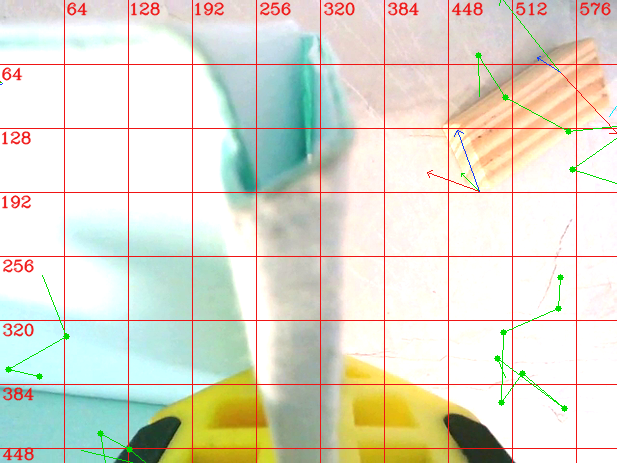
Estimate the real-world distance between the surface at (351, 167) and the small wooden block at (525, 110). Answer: 0.069 metres
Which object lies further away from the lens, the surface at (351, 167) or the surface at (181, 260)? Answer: the surface at (351, 167)
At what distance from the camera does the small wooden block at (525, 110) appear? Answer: 0.141 metres
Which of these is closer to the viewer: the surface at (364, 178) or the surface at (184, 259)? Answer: the surface at (184, 259)
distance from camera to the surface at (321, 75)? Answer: 0.133 metres
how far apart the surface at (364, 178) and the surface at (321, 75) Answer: 0.042 metres
